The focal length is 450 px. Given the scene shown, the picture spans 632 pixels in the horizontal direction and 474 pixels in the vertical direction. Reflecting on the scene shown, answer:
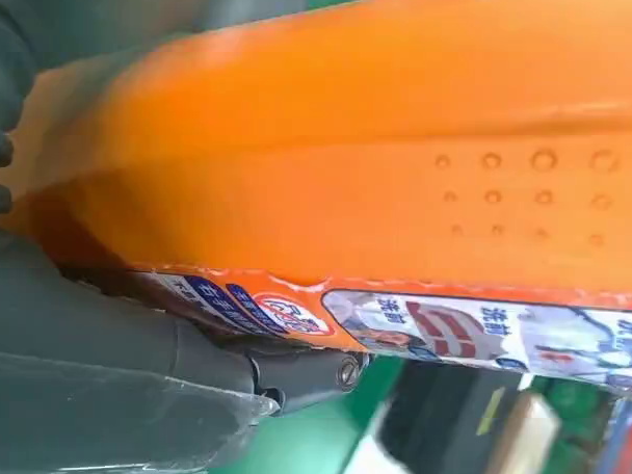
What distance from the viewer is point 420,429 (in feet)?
2.055

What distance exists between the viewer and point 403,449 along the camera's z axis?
62.9 cm

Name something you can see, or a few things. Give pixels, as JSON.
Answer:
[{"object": "bottle", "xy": [458, 184]}]

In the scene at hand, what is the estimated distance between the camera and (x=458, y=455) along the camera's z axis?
0.622 metres

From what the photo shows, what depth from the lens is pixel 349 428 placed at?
583 mm
